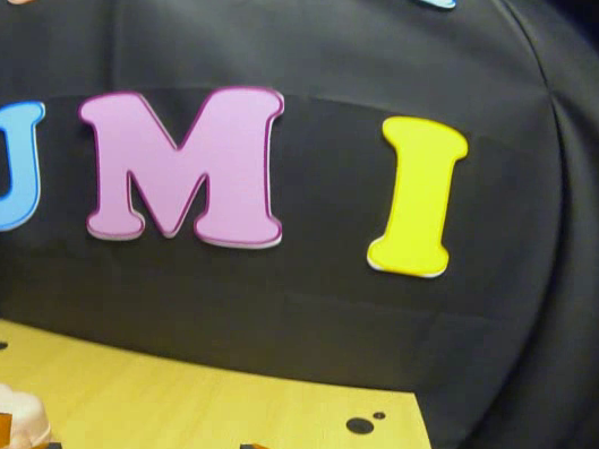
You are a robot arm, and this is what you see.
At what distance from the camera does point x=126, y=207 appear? Its depth is about 617 mm.
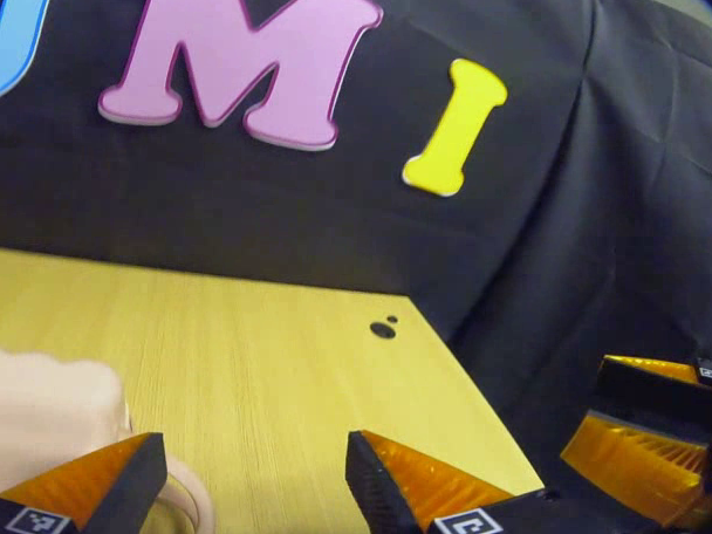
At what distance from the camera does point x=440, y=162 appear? Its depth is about 655 mm.
